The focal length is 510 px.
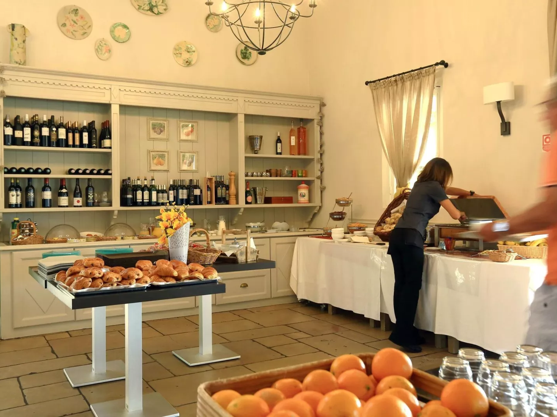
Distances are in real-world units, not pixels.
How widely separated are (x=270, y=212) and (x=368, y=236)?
198cm

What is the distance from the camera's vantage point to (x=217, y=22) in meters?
6.80

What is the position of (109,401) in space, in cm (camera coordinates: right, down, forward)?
(-110, 125, 331)

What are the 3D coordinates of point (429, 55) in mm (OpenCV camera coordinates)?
(1608, -1627, 5445)

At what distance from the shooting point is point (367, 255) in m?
5.04

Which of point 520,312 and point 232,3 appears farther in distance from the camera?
point 232,3

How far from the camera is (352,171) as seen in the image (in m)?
6.59

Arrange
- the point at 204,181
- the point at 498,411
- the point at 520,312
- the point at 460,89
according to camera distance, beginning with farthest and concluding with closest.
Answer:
the point at 204,181
the point at 460,89
the point at 520,312
the point at 498,411

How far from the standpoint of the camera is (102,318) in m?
3.80

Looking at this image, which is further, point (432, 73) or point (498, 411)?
point (432, 73)

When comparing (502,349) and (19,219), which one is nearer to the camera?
(502,349)

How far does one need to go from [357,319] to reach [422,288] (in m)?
1.26

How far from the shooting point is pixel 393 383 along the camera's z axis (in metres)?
1.04

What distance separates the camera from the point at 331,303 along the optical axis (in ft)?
18.5

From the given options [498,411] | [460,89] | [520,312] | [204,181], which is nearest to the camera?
[498,411]

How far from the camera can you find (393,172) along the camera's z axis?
5.79 m

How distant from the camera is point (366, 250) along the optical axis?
5.05m

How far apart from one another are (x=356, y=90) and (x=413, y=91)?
115cm

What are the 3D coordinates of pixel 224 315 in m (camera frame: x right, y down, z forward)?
(-0.61, 1.22, 5.83)

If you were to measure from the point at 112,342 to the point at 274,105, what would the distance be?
369 centimetres

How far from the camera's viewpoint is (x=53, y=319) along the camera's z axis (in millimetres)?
5078

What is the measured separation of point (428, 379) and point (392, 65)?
17.5 feet

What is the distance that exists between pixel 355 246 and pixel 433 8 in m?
2.63
